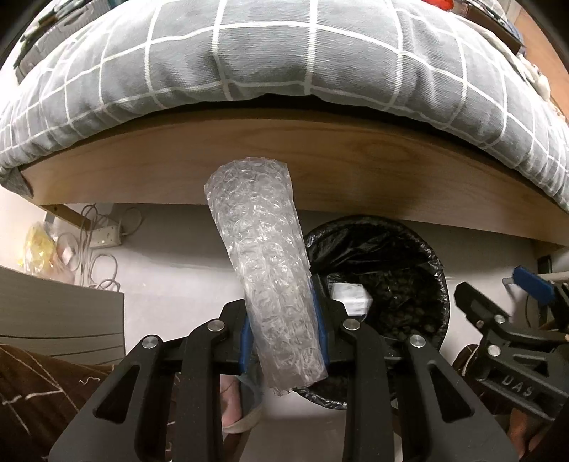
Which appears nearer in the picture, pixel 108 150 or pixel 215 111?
pixel 215 111

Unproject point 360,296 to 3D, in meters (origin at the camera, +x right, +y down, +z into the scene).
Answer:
(0.158, 0.127, 0.408)

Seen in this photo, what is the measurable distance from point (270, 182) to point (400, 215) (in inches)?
9.63

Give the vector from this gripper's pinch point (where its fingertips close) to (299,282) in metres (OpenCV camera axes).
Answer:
(0.008, -0.014, -0.039)

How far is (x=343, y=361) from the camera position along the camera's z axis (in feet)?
0.20

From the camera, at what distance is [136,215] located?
57.6 cm

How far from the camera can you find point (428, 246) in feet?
0.92

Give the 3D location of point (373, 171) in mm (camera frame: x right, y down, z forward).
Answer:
(91, -61, 198)

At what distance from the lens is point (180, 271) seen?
52.8cm

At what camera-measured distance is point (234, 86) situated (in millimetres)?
99

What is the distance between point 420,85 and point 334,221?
0.730ft

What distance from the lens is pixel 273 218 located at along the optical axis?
4.25 inches

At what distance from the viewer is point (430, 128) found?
0.14 m

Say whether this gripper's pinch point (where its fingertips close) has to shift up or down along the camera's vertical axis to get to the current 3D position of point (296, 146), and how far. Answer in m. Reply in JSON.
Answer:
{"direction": "up", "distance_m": 0.109}

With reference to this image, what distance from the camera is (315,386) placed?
241mm

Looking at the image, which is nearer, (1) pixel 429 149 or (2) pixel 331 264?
(1) pixel 429 149

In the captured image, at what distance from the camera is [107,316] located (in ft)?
1.53

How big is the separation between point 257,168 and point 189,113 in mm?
84

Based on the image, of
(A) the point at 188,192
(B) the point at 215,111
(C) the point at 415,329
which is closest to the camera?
(B) the point at 215,111

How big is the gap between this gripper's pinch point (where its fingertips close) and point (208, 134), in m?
0.14

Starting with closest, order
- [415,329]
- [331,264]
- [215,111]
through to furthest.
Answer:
[215,111]
[415,329]
[331,264]

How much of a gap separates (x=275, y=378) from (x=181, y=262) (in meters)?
0.53

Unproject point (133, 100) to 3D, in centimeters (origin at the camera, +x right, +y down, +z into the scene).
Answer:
(-10.0, -8.9, 10.1)

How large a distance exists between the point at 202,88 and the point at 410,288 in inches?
15.74

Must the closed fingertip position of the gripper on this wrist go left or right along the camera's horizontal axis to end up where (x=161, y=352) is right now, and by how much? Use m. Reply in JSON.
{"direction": "left", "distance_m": 0.042}

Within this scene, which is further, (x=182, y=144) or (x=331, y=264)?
(x=331, y=264)

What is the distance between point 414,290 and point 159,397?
38.5 centimetres
